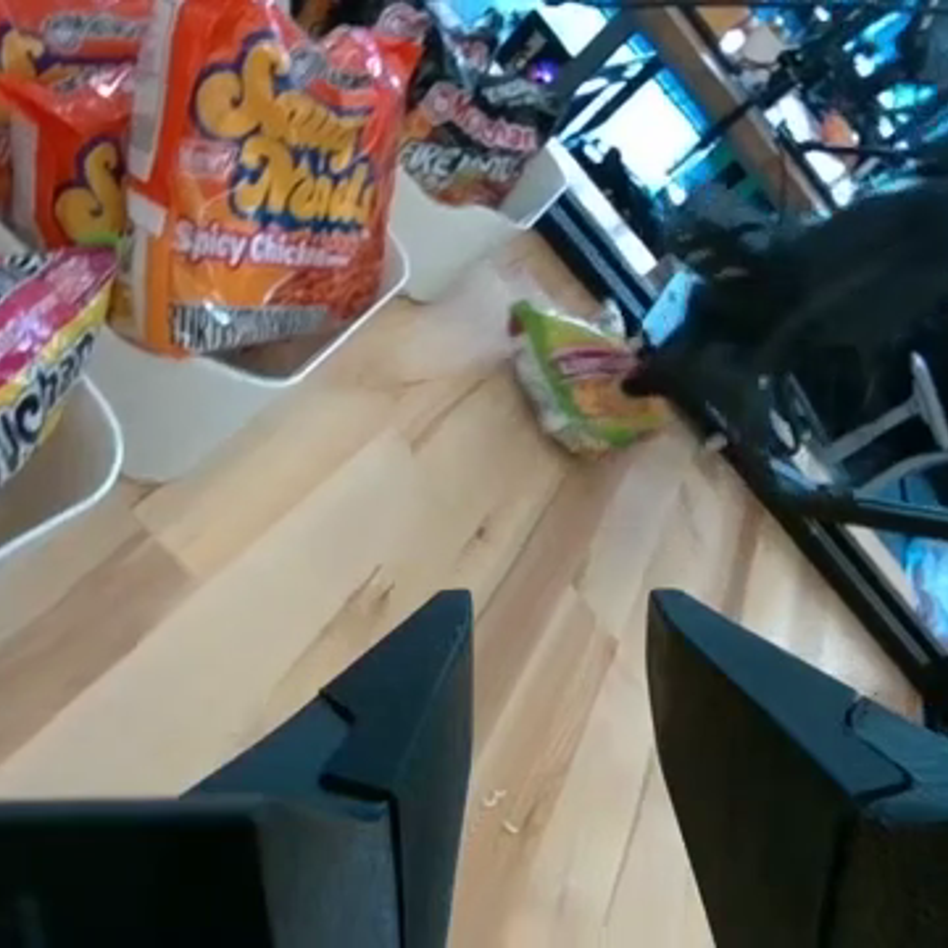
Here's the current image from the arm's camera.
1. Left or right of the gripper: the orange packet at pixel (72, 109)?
Easy: left.
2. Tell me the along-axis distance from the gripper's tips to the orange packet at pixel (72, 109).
I'd say 173 millimetres.
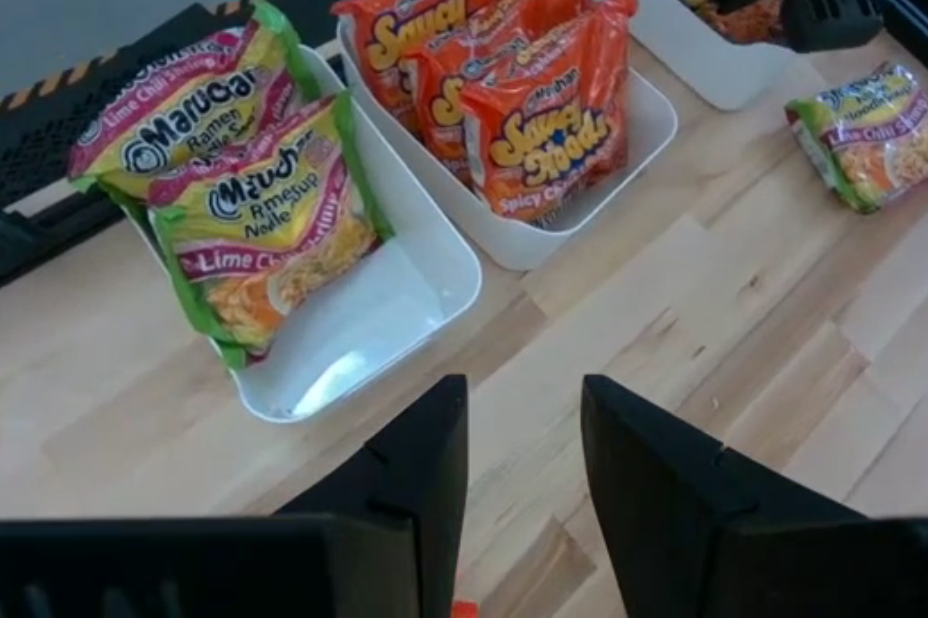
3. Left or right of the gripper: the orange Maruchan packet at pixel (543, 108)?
Easy: right.
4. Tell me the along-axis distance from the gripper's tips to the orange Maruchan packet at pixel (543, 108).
I'd say 247 millimetres.
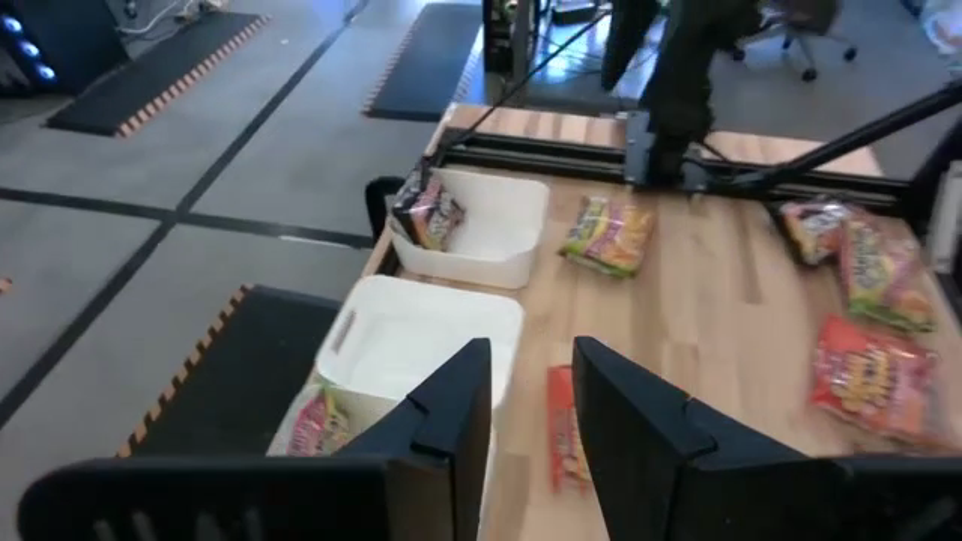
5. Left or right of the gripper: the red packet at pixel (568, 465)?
Easy: right.
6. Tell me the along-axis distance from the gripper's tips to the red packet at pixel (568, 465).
I'd say 292 millimetres.
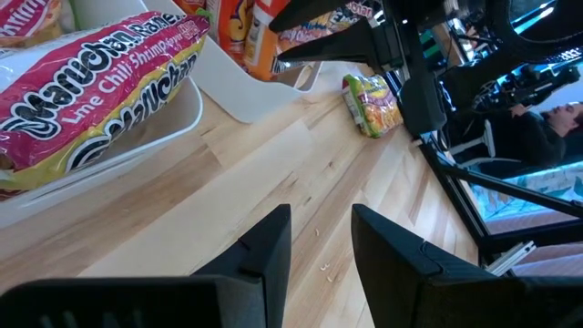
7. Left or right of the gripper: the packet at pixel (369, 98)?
Easy: right.
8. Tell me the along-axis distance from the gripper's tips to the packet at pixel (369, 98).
I'd say 390 millimetres.
